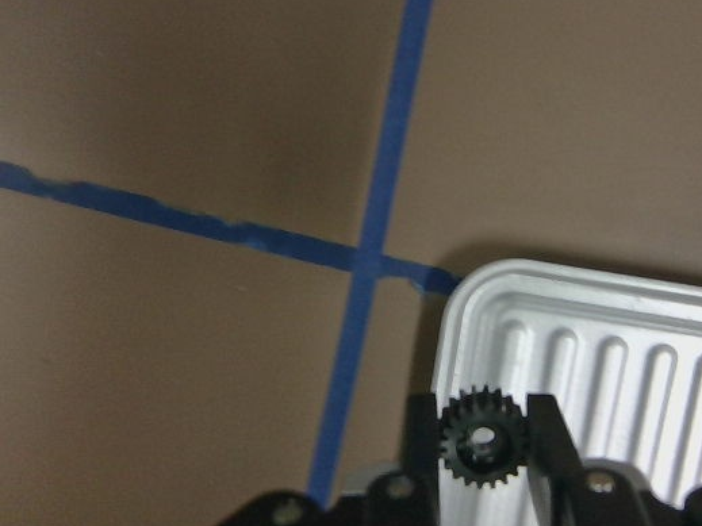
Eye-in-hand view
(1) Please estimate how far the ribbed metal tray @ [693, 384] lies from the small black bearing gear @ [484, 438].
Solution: roughly 5.7 in
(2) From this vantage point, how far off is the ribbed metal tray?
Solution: roughly 9.8 in
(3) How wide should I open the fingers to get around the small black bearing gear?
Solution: roughly 0.7 in
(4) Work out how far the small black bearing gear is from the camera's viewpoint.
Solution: roughly 5.4 in
